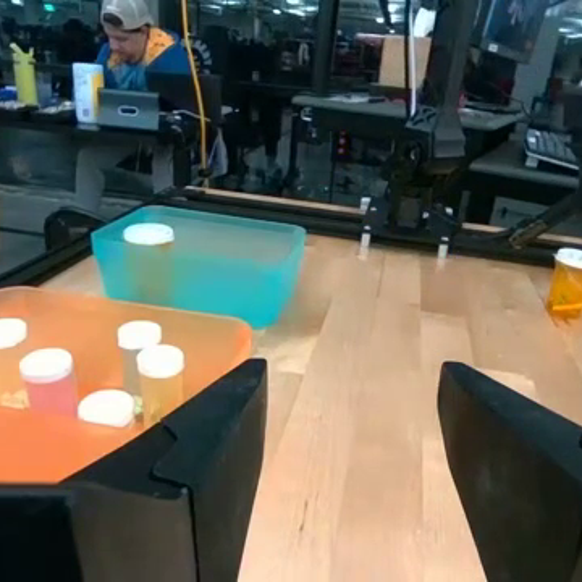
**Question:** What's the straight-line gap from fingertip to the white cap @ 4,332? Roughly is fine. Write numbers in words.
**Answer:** Two hundred eighty-nine millimetres

